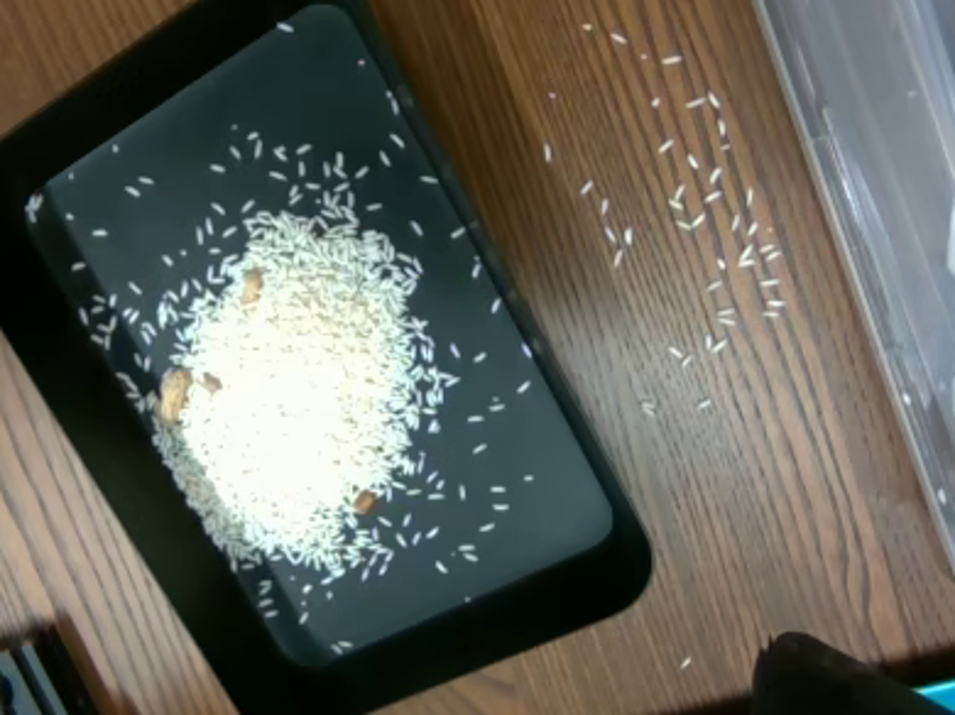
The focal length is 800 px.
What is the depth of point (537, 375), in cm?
32.5
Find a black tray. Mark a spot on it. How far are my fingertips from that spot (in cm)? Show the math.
Where the fingertips would meet: at (372, 665), depth ≈ 9.5 cm
Black tray: at (265, 67), depth ≈ 31.5 cm
Ahead = object depth - fingertip depth = 31.5 - 9.5 = 22.0 cm
Right of the fingertips ≈ -4.4 cm
Down from the fingertips ≈ -15.9 cm
Distance = √(ahead² + right² + down²) = √(22.0² + (-4.4)² + (-15.9)²) = 27.5 cm
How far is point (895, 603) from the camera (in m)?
0.322
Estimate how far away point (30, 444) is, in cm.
37.4
